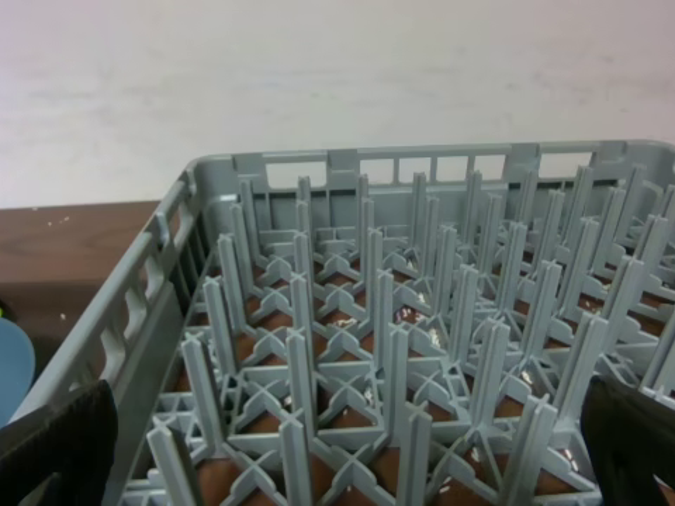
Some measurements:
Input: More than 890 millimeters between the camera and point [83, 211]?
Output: No.
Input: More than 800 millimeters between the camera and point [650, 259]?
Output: No.
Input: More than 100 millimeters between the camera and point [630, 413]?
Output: No.
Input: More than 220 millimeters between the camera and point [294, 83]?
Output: Yes.
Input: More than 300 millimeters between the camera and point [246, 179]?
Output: Yes.
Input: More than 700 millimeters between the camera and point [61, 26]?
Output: No.
